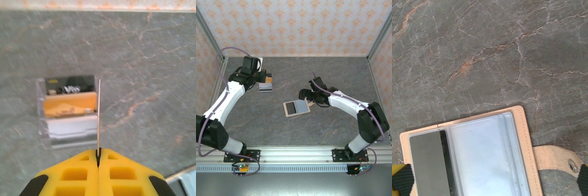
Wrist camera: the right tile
The gripper's remaining advance to be level with the holder located at x=528, y=148 is 6.2 centimetres.
The holder located at x=528, y=148 is positioned to the gripper's right.
